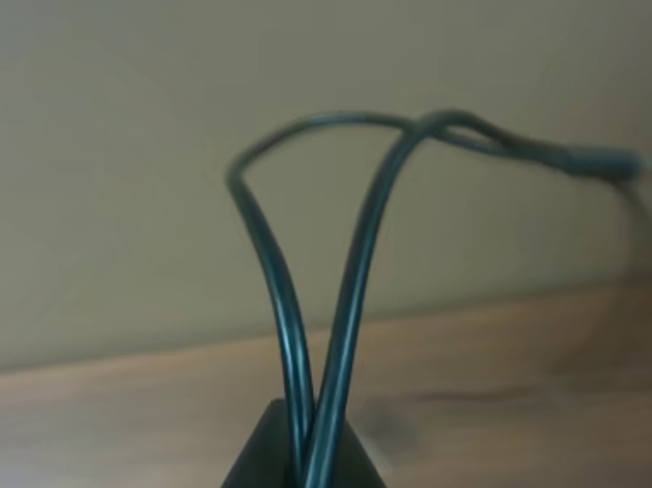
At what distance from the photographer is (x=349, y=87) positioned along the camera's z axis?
436mm

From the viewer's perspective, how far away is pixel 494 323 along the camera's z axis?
23.60 inches

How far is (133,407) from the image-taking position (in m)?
0.571

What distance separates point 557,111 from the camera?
473 mm

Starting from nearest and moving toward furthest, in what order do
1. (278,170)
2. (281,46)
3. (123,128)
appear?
(281,46)
(123,128)
(278,170)

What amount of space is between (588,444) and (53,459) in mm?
497

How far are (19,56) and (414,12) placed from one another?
290mm

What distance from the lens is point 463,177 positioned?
1.674 feet

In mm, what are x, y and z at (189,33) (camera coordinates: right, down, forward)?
(-99, -153, 391)

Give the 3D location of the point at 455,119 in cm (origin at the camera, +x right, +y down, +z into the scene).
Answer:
(10.8, -10.5, 46.5)

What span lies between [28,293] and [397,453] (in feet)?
1.293

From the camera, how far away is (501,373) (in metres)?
0.553

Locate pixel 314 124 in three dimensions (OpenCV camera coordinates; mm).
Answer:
(-10, -99, 456)

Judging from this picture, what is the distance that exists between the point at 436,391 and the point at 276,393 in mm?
159

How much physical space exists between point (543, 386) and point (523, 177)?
200 mm

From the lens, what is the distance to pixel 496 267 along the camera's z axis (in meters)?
0.594

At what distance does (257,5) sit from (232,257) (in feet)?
0.810

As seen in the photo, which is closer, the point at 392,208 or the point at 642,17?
the point at 642,17

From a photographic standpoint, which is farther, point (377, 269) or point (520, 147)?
point (377, 269)

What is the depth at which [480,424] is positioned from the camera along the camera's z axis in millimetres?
516

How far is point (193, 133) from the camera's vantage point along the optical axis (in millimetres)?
449

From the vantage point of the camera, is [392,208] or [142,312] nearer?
[392,208]

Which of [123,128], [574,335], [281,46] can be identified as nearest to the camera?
[281,46]
